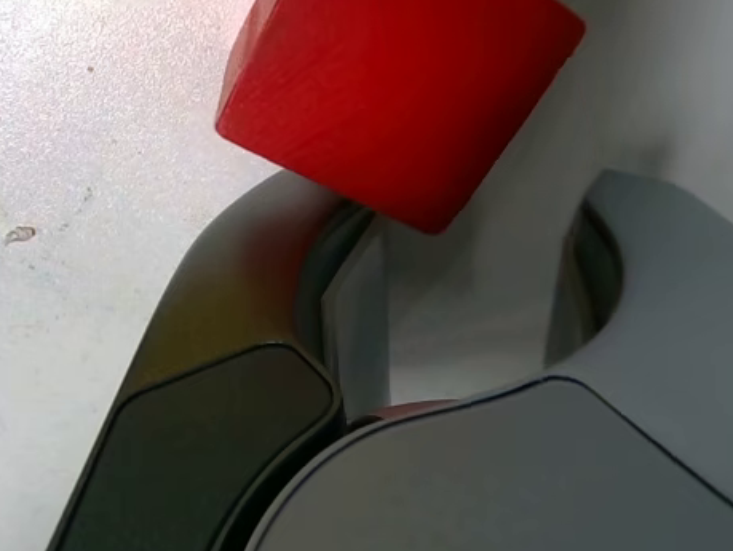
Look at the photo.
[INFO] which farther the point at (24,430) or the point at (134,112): The point at (24,430).
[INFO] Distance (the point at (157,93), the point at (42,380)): 0.078 metres.
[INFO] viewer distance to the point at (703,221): 0.088 metres.
